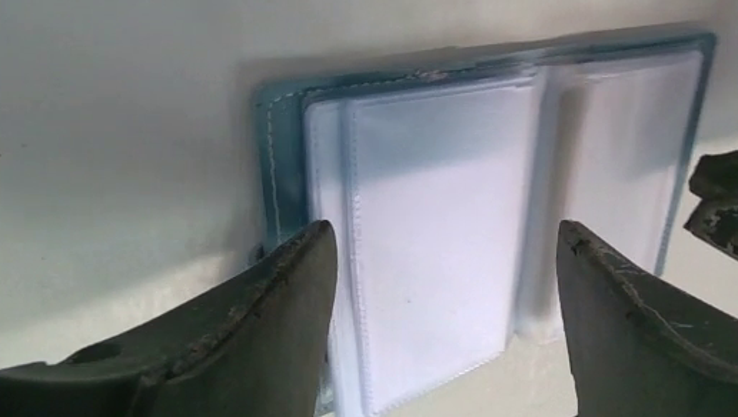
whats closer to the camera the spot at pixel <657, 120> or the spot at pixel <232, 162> the spot at pixel <232, 162>
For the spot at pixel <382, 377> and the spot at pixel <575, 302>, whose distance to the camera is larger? the spot at pixel <382, 377>
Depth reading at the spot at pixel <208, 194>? 5.7 in
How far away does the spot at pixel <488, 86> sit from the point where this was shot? 6.1 in
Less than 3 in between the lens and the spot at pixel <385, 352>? no
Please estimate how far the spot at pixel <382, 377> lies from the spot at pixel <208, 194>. 2.9 in
